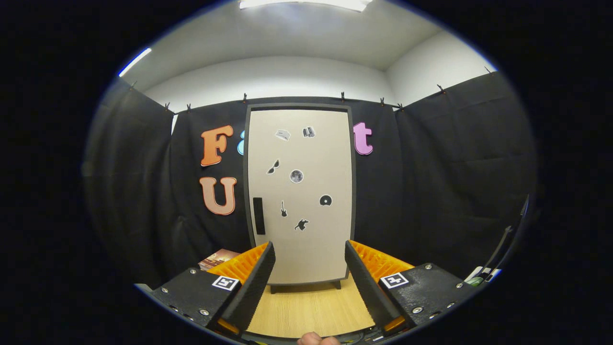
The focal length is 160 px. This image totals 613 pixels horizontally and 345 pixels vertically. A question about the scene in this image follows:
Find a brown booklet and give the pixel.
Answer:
[218,258]

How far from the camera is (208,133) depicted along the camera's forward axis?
2.481ft

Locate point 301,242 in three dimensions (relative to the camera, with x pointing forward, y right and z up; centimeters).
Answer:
(37.8, -2.5, -19.1)

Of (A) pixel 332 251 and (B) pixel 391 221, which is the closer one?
(A) pixel 332 251

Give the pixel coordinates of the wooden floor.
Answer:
[311,306]

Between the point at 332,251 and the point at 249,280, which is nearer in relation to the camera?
the point at 249,280

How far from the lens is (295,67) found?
1.18 metres

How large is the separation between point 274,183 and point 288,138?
0.427 feet

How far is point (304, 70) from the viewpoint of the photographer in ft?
3.91

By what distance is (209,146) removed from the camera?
760 millimetres

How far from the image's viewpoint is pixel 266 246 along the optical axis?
5.38 inches

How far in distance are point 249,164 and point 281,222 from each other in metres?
0.18

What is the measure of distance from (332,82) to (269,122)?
1297 millimetres

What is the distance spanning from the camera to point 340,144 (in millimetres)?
391

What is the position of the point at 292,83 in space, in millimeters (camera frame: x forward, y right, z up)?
(1174, -170, 992)

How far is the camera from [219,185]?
30.48 inches

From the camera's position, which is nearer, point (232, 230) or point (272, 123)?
point (272, 123)

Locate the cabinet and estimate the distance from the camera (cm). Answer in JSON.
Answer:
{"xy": [300, 191], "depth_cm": 37.6}

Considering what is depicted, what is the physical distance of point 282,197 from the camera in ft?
1.21

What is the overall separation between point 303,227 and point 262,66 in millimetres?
1683
